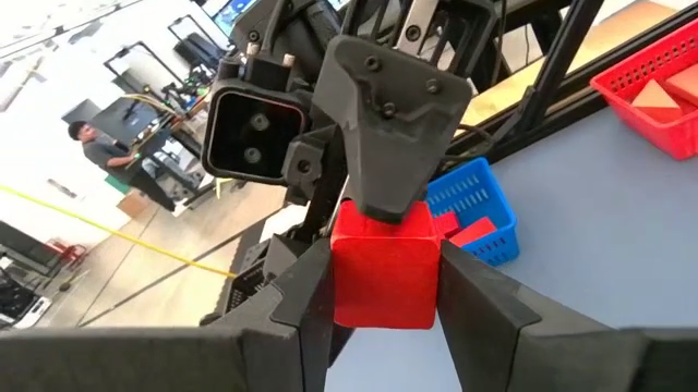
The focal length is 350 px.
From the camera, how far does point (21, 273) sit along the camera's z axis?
494.7cm

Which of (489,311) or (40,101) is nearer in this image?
(489,311)

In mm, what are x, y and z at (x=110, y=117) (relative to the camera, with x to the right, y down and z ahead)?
(-2775, -951, 4023)

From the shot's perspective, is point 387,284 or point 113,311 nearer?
point 387,284

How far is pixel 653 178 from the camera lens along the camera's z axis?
315mm

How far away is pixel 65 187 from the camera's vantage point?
5.118 m

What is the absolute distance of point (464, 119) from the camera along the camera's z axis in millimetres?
547

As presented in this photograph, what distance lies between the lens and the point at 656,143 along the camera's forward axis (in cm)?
32.3

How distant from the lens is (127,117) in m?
4.123

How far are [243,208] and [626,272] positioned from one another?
344.1 cm

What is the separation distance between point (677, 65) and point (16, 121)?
6.220 meters

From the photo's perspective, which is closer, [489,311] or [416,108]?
[489,311]

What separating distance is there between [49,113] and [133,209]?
1.795 metres

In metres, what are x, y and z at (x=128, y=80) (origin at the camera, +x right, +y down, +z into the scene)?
(-3.063, -1.639, 4.787)

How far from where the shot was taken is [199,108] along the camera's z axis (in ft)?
15.043

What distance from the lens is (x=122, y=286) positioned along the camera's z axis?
13.248ft

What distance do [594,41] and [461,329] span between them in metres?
0.562

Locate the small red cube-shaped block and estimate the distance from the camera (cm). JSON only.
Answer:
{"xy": [384, 265], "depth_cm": 9.7}
